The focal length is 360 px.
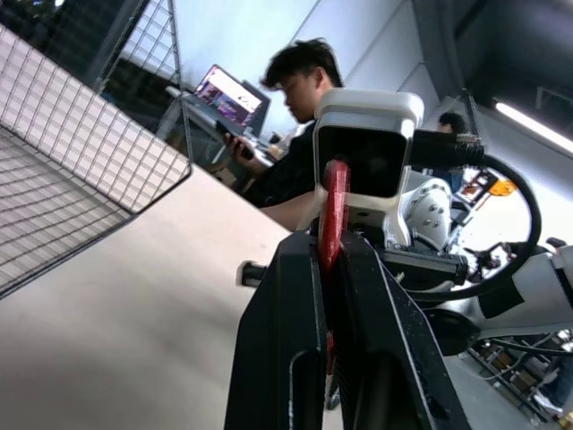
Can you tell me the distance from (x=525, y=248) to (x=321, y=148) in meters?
0.098

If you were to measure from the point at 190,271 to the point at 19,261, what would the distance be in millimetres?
131

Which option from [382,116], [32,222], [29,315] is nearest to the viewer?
[382,116]

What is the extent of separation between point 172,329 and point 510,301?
0.273m

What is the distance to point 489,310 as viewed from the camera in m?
0.308

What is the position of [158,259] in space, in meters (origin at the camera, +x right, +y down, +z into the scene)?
(-0.109, 0.039, 0.302)

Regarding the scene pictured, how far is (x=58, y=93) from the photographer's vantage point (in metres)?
0.474

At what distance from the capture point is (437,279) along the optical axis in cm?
15.8

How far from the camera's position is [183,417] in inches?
7.41

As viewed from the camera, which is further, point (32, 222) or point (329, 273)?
point (32, 222)

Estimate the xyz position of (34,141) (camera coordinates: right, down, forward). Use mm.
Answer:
(-248, -71, 345)

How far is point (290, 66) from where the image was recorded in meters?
1.117

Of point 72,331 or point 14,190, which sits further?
point 14,190

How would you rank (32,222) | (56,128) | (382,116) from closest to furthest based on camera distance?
(382,116), (32,222), (56,128)

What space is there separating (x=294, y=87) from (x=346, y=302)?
44.94 inches

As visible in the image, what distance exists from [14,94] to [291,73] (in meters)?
0.849

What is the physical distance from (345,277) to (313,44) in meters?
1.172

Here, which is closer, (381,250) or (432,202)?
(381,250)

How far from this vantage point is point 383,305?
0.209 ft

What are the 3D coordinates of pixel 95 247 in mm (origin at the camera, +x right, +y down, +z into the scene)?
(-143, 26, 264)

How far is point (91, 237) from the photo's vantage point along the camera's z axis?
0.273 m

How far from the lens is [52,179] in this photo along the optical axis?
1.018 ft

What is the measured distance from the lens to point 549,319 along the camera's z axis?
0.281 m
